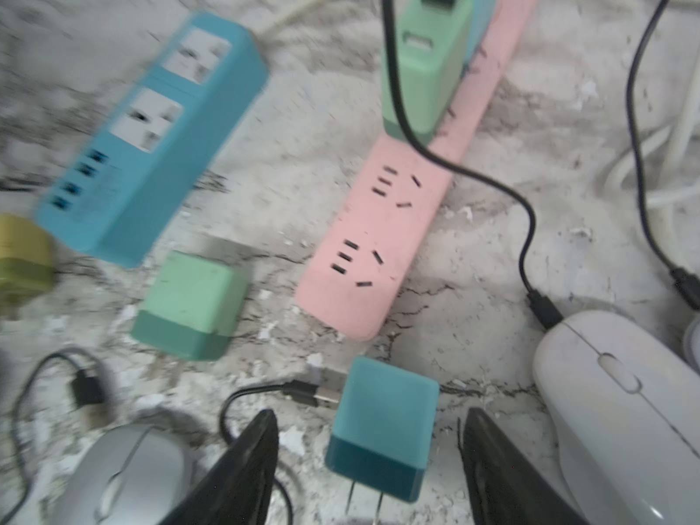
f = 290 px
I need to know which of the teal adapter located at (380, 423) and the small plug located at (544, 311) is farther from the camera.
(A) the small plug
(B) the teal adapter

A

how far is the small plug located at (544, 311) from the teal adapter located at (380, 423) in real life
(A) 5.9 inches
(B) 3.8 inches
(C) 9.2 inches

B

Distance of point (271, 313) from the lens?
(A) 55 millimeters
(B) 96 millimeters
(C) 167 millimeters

C

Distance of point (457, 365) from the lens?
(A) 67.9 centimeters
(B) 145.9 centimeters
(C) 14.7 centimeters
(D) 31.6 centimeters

C

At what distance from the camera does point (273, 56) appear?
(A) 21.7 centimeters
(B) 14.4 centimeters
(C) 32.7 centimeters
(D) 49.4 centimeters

A

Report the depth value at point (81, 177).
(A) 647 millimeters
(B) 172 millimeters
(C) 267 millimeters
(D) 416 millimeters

B

